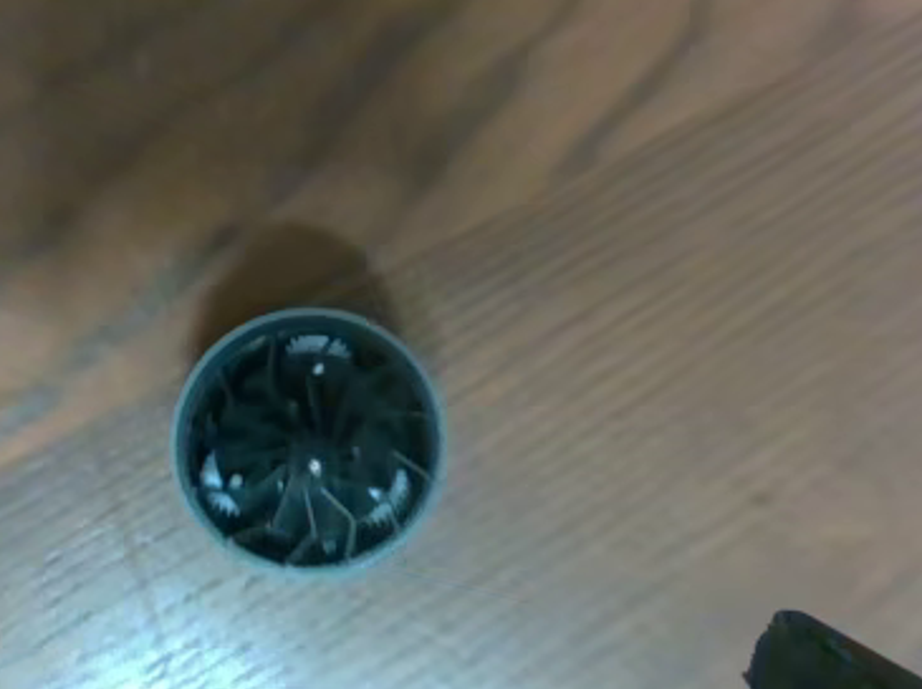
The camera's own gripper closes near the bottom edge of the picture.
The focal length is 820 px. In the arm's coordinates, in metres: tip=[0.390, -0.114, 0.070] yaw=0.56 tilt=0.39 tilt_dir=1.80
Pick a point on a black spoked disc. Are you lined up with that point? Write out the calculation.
Black spoked disc: at (306, 417)
Going straight down, the gripper lands at: (318, 541)
Gap right in the image: about -0.002 m
Gap up in the image: about 0.024 m
Image right, in the arm's axes = (cos(yaw), sin(yaw)) = (cos(0.56), sin(0.56)) = (0.847, 0.531)
Image up, in the arm's axes = (-sin(yaw), cos(yaw)) = (-0.531, 0.847)
Move = gap right * image right + gap up * image up = -0.002 * (0.847, 0.531) + 0.024 * (-0.531, 0.847) = (-0.014, 0.019) m
New position = tip + move = (0.390, -0.114) + (-0.014, 0.019) = (0.376, -0.095) m
Distance to move = sqrt((-0.014)^2 + 0.019^2) = 0.024 m
Lined up (within 0.02 m)? 0.024 >= 0.02, so no
